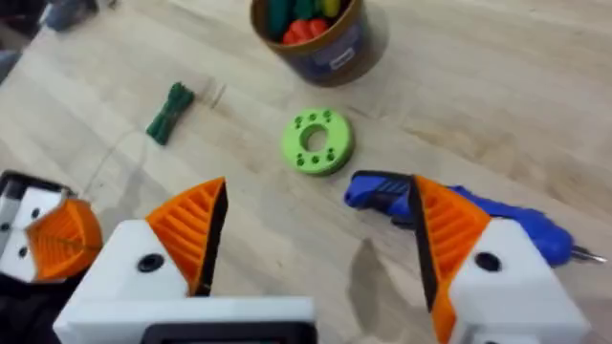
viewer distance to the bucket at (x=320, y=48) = 15.2 inches
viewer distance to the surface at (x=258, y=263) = 16.7 inches
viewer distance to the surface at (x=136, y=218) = 20.6 inches
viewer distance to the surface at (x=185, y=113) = 21.6 inches
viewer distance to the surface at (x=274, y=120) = 18.9 inches
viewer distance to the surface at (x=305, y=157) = 16.6 inches
